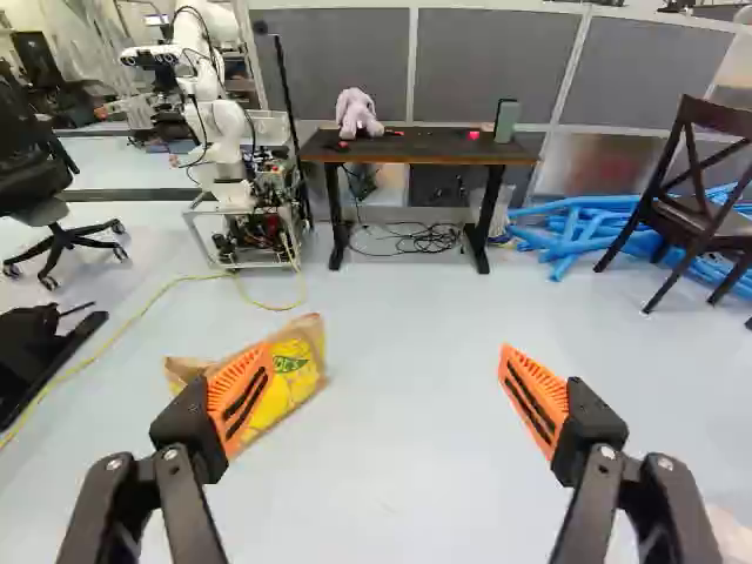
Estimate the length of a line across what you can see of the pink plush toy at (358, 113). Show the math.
Physical span ~ 20.7 cm
Opposite edges: (356, 89), (360, 128)
Span in the image = sqrt((360 - 356)**2 + (128 - 89)**2) = 39 px
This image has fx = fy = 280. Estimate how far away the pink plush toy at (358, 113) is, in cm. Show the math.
Depth = focal length * physical span / span in the image = 280 * 20.7 / 39 = 148.6 cm
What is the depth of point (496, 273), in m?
1.659
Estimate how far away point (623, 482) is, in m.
0.101
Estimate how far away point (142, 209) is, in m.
2.293
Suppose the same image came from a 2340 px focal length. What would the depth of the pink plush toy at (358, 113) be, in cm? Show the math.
Depth = focal length * physical span / span in the image = 2340 * 20.7 / 39 = 1242.0 cm
